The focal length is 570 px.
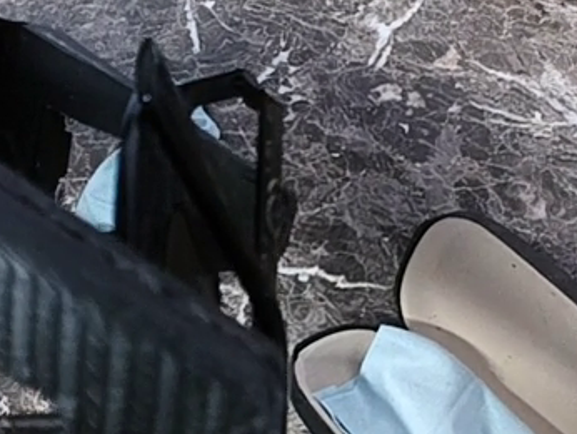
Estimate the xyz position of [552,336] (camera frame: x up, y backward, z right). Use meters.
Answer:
(-0.039, -0.176, 0.089)

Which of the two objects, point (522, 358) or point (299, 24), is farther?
point (299, 24)

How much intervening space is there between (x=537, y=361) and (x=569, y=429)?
3.0 centimetres

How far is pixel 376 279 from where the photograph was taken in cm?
23.9

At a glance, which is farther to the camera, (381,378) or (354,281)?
(354,281)

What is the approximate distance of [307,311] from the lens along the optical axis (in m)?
0.242

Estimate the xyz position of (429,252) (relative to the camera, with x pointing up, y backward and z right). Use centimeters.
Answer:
(-1.3, -20.4, 5.1)

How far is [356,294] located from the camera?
0.782 feet

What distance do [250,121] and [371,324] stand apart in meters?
0.126

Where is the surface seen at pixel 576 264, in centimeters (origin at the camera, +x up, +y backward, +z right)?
(-1.9, -21.3, 11.7)

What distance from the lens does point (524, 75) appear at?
0.835ft

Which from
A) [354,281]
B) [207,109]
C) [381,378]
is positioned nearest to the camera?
[381,378]

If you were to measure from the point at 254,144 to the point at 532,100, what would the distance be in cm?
13.9

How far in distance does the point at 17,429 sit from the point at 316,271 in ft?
0.691

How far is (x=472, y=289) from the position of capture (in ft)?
0.646

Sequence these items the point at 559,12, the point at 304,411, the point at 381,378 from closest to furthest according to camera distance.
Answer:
the point at 304,411, the point at 381,378, the point at 559,12

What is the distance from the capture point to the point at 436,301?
8.32 inches

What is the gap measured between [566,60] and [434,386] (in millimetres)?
170

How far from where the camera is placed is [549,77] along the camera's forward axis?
250 mm

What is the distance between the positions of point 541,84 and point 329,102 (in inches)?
4.16

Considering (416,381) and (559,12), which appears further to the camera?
(559,12)

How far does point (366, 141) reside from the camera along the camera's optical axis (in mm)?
268

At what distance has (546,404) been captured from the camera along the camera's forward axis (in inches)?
7.45
